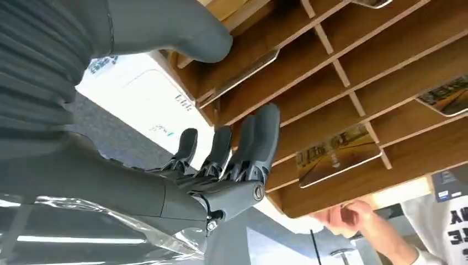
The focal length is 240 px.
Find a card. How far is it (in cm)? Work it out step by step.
Location: (346, 150)
Edges: (298, 170), (372, 139)
Span in the image = sqrt((372 - 298)^2 + (170 - 139)^2) = 80 px
True span: about 5.2 cm
Distance = focal length * true span / span in the image = 240 * 5.2 / 80 = 15.6 cm
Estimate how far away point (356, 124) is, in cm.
17.0
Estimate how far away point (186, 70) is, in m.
0.189
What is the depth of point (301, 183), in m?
0.161
